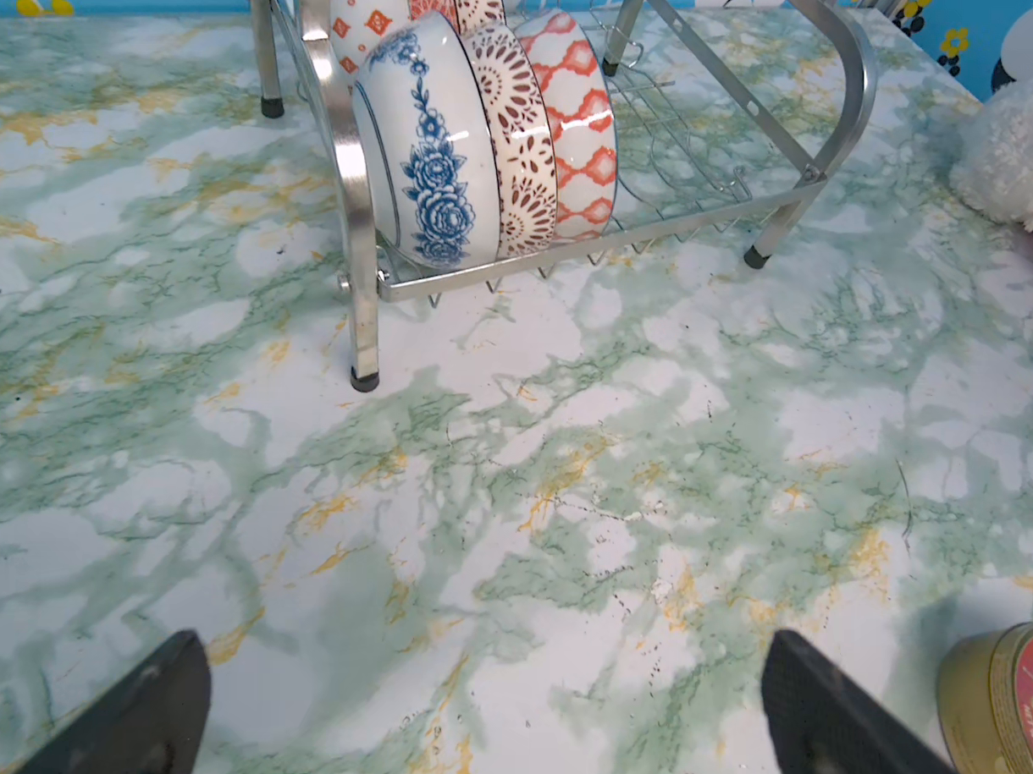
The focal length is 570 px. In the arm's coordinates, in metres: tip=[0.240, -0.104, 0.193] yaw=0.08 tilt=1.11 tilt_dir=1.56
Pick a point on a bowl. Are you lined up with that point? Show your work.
Bowl: pixel (417, 99)
Spot straight below the gripper: (395, 735)
Gap right in the image ≈ -0.017 m, after correcting for the viewing angle (in raw pixels, the point is right of the landing spot)
Gap up in the image ≈ 0.200 m
Image right, in the arm's axes = (cos(yaw), sin(yaw)) = (cos(0.08), sin(0.08)) = (0.997, 0.080)
Image up, in the arm's axes = (-sin(yaw), cos(yaw)) = (-0.080, 0.997)
Move = gap right × image right + gap up × image up = -0.017 × (0.997, 0.080) + 0.200 × (-0.080, 0.997) = (-0.033, 0.198) m
Target = tip + move = (0.240, -0.104) + (-0.033, 0.198) = (0.207, 0.094) m
Distance to move = √((-0.033)² + 0.198²) = 0.201 m
Lined up (within 0.02 m)? 0.201 ≥ 0.02, so no
